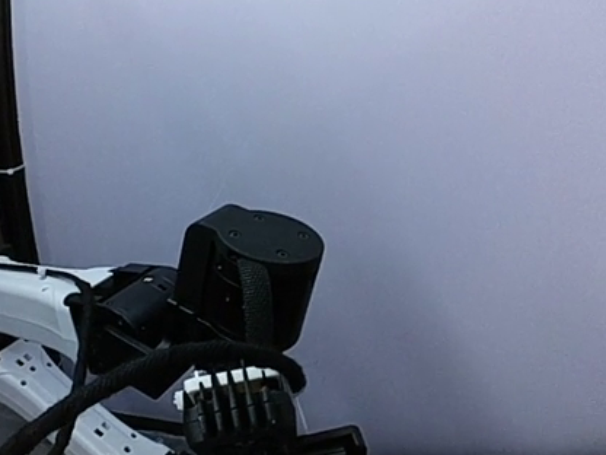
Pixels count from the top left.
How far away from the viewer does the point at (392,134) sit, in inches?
18.6in.
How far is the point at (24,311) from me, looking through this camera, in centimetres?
33.0cm.
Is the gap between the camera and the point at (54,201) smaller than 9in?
No.
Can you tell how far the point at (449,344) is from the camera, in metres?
0.548m.
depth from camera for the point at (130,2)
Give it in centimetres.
44.5cm.
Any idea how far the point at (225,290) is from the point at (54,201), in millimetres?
386mm.
